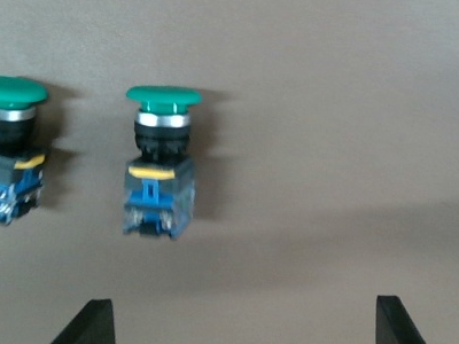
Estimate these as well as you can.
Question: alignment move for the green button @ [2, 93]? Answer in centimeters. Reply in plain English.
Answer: About 13.4cm left and 8.0cm up.

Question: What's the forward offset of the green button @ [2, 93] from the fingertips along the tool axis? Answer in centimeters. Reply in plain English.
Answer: The green button @ [2, 93] is 7.7cm ahead.

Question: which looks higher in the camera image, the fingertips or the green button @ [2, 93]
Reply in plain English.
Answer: In the camera image, the green button @ [2, 93] appears higher than the fingertips.

